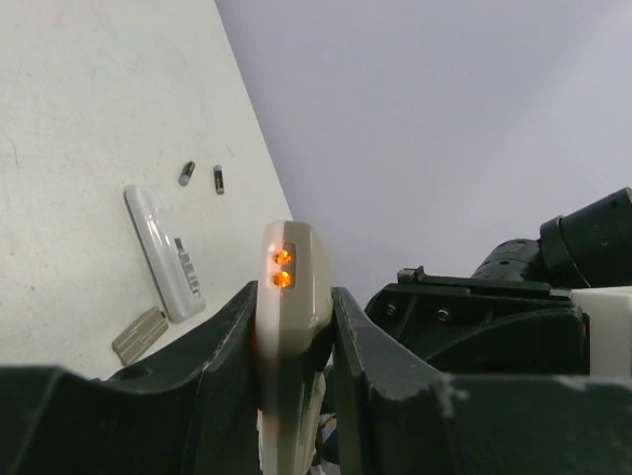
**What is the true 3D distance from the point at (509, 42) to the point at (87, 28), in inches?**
26 inches

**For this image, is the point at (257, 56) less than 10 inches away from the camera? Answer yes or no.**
no

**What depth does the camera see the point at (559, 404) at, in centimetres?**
3 centimetres

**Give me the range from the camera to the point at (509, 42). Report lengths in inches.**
29 inches

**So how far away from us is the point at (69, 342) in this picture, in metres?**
0.28 metres

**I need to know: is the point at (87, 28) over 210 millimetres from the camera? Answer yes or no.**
yes

